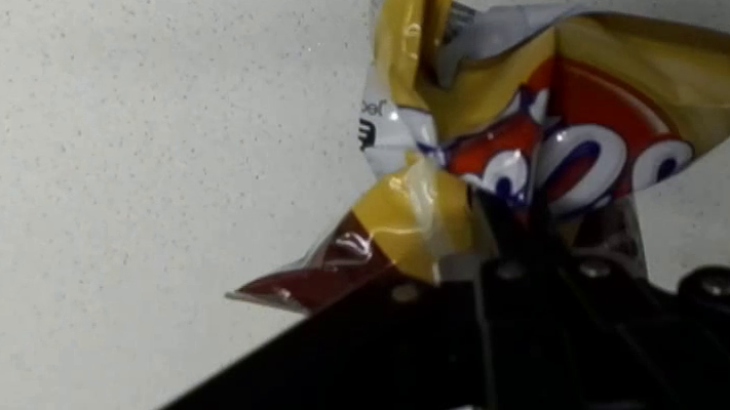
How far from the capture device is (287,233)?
572mm

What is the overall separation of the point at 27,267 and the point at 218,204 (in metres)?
0.18

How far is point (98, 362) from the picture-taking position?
0.66 m

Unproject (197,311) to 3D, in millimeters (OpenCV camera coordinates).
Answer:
(-136, 86, 621)

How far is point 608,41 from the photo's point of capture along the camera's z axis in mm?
155

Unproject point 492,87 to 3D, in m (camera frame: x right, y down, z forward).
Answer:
(0.028, -0.026, 0.163)

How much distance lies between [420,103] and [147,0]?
0.39 m

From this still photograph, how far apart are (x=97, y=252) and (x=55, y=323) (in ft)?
0.29

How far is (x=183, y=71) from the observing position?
0.52 metres

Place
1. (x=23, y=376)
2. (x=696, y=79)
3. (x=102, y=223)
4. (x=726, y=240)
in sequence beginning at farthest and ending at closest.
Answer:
1. (x=23, y=376)
2. (x=102, y=223)
3. (x=726, y=240)
4. (x=696, y=79)

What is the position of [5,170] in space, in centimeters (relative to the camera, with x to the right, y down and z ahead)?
(-27.6, -2.7, 58.2)

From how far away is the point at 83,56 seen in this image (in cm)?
52.7

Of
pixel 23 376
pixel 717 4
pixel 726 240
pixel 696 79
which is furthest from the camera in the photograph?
pixel 23 376

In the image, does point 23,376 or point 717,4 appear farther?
point 23,376

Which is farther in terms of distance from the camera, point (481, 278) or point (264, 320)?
point (264, 320)

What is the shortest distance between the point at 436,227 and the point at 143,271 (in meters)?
0.48

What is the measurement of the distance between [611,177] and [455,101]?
0.122ft

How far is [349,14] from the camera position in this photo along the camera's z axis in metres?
0.49

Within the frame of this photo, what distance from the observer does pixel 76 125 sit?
55.3 centimetres

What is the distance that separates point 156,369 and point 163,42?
294mm

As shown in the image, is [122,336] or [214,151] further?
[122,336]

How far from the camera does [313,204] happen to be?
557mm

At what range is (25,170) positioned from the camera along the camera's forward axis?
1.902 ft
